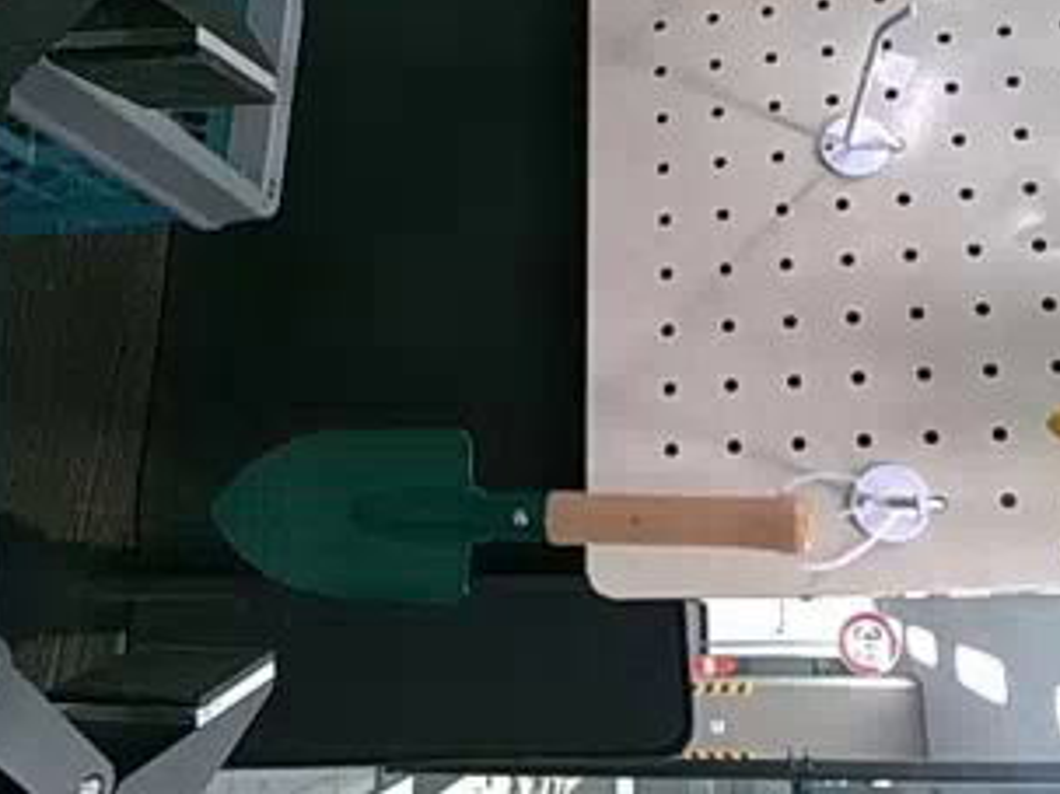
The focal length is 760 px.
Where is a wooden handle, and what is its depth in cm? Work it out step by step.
Position in the image: (676, 522)
Endpoints: (547, 520), (809, 524)
Size in the image = sqrt((809 - 547)**2 + (524 - 520)**2) = 262 px
Real size ~ 8.8 cm
Distance from the camera = focal length * real size / size in the image = 760 * 8.8 / 262 = 25.5 cm
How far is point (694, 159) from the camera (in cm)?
38.4
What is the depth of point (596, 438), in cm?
35.5
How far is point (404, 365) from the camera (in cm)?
40.3
